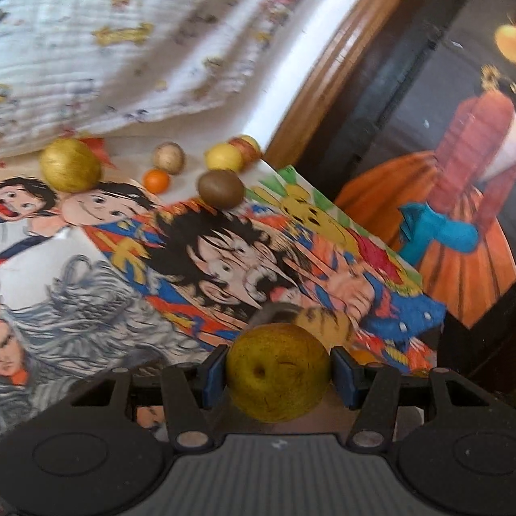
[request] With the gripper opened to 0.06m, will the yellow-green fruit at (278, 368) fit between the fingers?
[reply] Yes
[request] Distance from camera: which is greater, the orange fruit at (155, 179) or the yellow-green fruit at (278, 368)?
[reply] orange fruit
